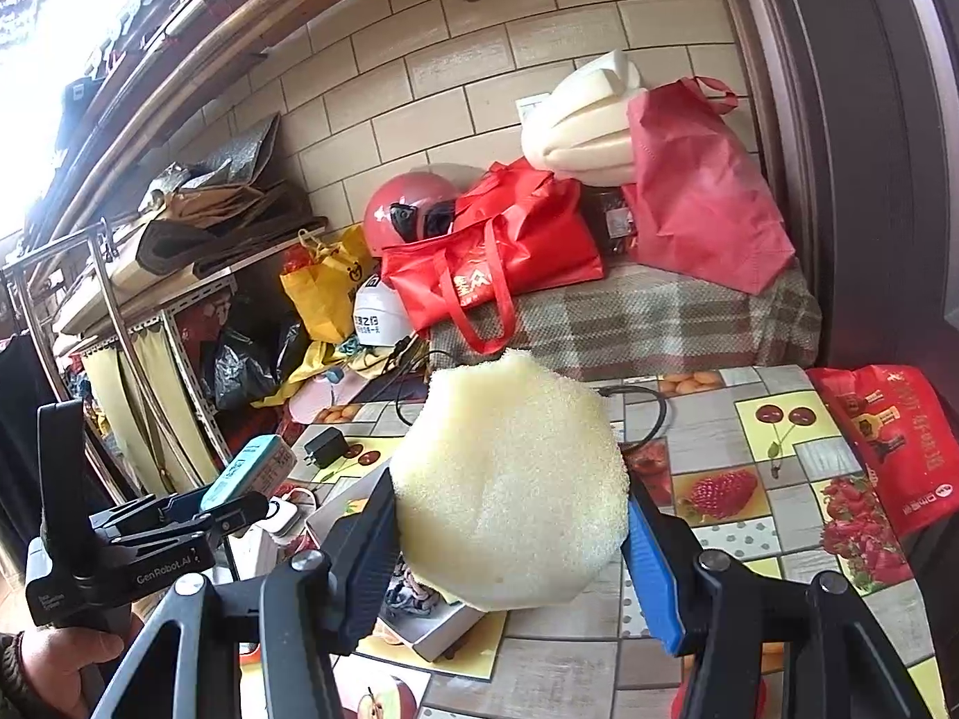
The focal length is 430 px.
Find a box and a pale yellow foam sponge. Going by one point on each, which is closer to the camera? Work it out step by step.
Box: at (445, 631), depth ≈ 32.1 cm
Pale yellow foam sponge: at (508, 486), depth ≈ 10.6 cm
Compare the depths: 10.6 < 32.1
Closer to the camera: pale yellow foam sponge
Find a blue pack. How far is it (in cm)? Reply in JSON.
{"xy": [249, 462], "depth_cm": 23.6}
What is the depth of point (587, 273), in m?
0.742
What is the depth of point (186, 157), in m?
1.122
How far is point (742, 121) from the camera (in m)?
0.718
